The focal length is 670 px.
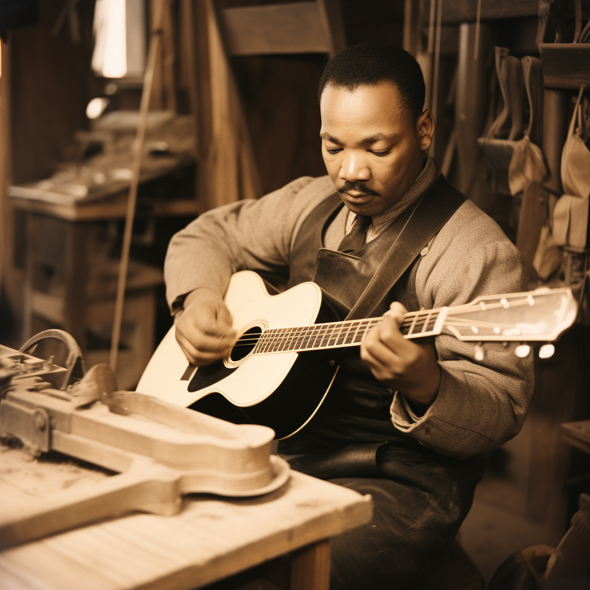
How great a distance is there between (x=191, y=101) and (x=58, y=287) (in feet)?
4.39

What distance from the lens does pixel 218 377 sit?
1.45 meters

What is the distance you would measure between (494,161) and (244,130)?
1030 mm

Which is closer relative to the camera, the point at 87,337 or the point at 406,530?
the point at 406,530

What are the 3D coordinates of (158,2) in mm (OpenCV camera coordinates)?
(-664, -1424, 3279)

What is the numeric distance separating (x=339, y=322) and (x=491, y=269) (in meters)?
0.31

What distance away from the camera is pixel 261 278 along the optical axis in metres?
1.65

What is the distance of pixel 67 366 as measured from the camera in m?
1.21

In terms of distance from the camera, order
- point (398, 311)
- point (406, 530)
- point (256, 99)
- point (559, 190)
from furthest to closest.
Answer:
point (256, 99), point (559, 190), point (406, 530), point (398, 311)

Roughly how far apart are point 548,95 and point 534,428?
1.04 metres

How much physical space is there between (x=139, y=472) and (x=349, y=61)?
878 millimetres

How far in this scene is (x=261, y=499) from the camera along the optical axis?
0.93 m

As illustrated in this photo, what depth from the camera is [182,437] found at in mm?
956

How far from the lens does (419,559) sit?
131cm

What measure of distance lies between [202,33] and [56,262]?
53.7 inches

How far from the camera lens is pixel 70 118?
168 inches

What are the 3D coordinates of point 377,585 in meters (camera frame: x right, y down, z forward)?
(0.15, 0.54, 1.26)

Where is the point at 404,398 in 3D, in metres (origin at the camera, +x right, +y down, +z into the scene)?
(0.19, 0.18, 1.17)

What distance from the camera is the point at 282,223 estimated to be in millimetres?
1707

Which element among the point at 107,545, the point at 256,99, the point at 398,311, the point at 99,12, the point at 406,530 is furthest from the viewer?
the point at 99,12

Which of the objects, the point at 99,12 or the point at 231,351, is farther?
the point at 99,12

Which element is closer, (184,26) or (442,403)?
(442,403)

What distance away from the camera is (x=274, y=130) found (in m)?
2.53
